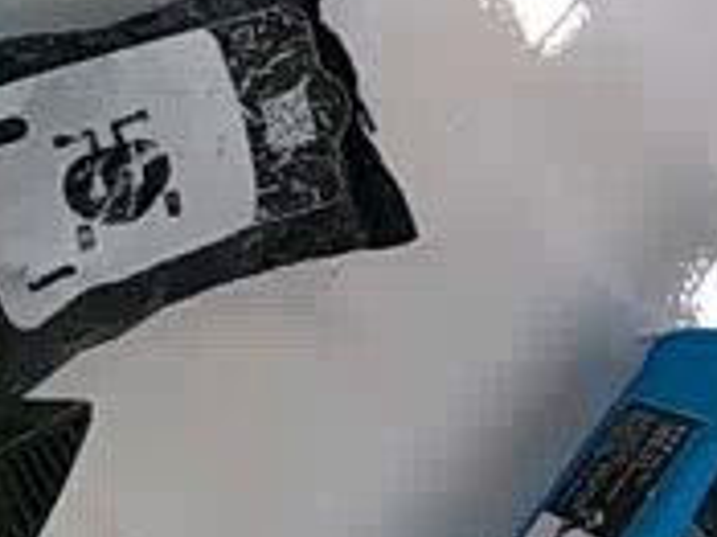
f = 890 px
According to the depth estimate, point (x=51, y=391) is 24.2 cm from the camera.
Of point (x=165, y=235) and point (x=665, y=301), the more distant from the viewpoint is point (x=665, y=301).
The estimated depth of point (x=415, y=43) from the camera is 28.3 cm.
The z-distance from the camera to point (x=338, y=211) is 24.1 cm.
